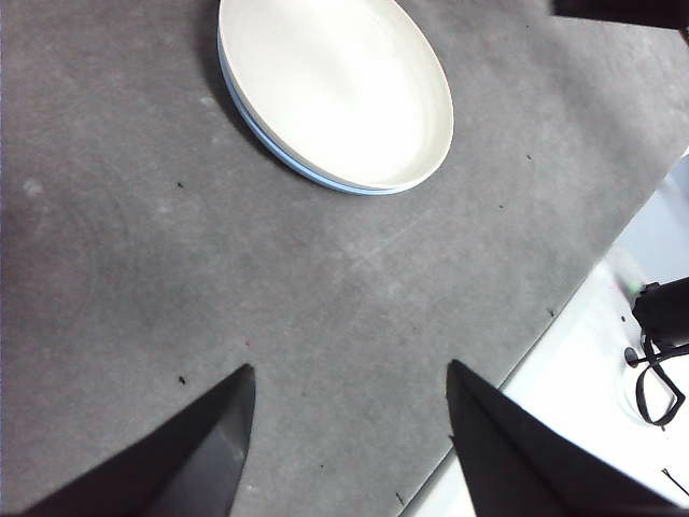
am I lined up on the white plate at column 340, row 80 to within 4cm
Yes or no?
No
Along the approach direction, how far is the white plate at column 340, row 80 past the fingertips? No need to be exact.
I'd say 33cm.
